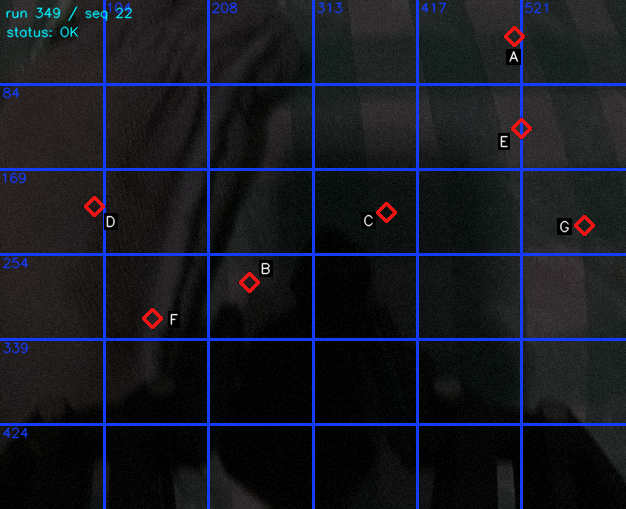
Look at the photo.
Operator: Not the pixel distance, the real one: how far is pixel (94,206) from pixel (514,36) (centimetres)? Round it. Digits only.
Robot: 19
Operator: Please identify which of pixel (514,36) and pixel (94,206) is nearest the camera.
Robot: pixel (94,206)
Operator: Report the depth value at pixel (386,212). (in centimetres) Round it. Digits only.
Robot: 14
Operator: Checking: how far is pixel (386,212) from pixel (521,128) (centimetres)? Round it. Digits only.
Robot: 7
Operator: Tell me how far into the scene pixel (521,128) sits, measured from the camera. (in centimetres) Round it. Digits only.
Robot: 14
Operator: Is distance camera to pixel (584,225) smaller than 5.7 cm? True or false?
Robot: False
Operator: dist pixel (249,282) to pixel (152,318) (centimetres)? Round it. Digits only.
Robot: 4
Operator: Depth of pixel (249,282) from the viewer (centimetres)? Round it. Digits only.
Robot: 15
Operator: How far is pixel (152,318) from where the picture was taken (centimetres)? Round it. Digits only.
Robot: 12
